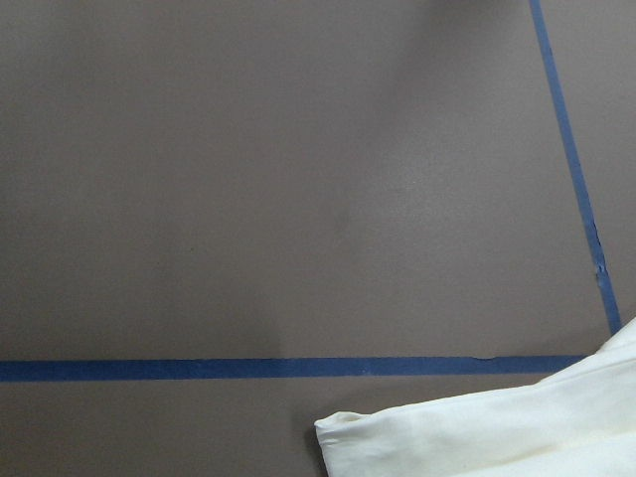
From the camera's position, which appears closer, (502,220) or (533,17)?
(502,220)

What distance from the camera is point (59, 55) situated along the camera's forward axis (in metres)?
0.288

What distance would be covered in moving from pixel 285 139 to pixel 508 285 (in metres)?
0.167

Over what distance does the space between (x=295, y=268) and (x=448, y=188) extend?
0.387 ft

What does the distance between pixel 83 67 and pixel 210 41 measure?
3.21 inches

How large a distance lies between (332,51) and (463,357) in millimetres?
223

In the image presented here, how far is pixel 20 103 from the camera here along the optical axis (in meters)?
0.273

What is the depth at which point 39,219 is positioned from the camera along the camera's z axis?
0.252m

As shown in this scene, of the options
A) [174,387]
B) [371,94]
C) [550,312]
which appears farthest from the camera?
[371,94]

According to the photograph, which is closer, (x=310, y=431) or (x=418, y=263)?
(x=310, y=431)

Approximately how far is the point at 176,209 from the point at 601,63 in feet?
1.160

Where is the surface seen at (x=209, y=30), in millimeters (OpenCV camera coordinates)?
(-75, -144, 315)

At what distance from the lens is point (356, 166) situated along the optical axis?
299 millimetres

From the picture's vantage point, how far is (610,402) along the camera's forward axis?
0.869 ft

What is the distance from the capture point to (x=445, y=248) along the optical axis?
0.288 meters

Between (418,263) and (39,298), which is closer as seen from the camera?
(39,298)

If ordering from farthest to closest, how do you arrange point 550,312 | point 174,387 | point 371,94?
point 371,94, point 550,312, point 174,387

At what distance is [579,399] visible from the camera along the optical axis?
0.261 m

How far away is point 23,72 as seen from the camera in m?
0.280

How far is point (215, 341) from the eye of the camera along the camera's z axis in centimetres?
24.6

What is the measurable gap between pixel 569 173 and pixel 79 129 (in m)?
0.326

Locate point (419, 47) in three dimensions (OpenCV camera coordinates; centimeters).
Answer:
(7.5, -14.4, 34.3)

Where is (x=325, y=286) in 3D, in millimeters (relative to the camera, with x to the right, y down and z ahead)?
(4, 26, 267)
